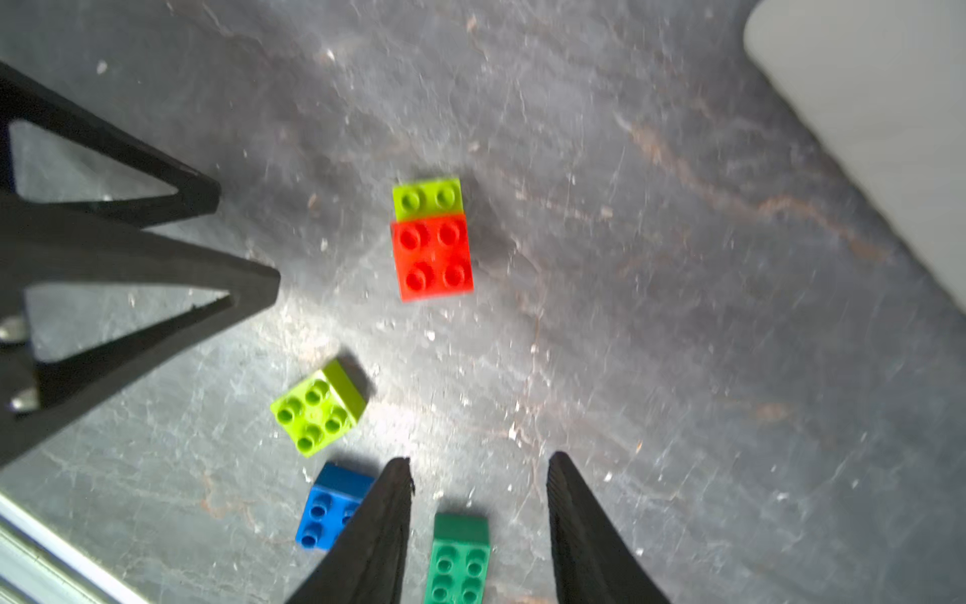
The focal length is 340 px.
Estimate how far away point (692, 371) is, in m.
0.197
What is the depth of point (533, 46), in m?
0.170
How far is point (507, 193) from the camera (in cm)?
17.9
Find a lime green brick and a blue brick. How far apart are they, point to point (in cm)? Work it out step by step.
Lime green brick: at (320, 409), depth ≈ 16.8 cm
Blue brick: at (340, 487), depth ≈ 18.0 cm
Offset in the image plane ≈ 4.2 cm
Depth offset = 18.0 - 16.8 = 1.2 cm
Total distance = √(offset in the image plane² + depth offset²) = √(4.2² + 1.2²) = 4.4 cm
